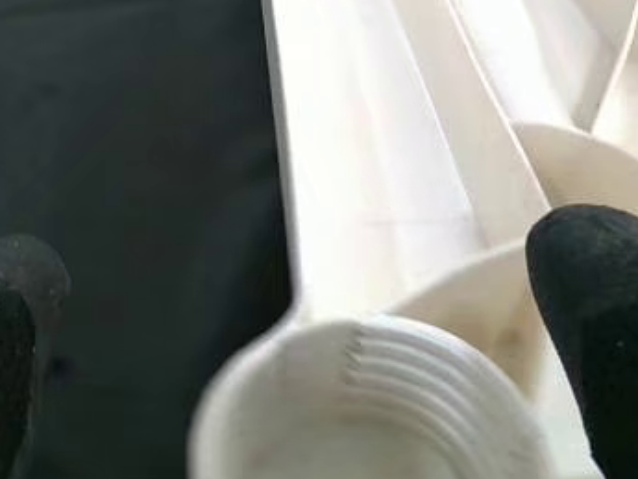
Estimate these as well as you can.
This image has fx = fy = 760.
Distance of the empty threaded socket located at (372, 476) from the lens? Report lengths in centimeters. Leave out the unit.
15.3
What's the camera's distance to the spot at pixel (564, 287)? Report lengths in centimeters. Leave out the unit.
9.5
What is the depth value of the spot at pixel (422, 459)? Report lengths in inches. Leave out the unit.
6.0
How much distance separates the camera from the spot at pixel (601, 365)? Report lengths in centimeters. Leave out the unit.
8.7
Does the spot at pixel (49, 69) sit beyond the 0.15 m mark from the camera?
yes
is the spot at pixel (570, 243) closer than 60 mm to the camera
no
